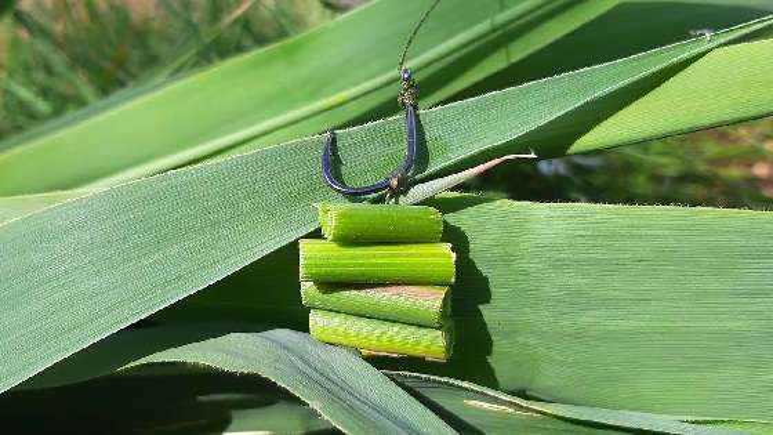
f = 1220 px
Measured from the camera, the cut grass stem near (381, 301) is 9 inches away.
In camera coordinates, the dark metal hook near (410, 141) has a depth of 9 inches.
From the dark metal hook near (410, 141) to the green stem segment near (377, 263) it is 1 inch.
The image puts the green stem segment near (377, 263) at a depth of 9 inches.
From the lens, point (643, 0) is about 10 inches away.
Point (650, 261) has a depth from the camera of 8 inches.
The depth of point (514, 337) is 9 inches.
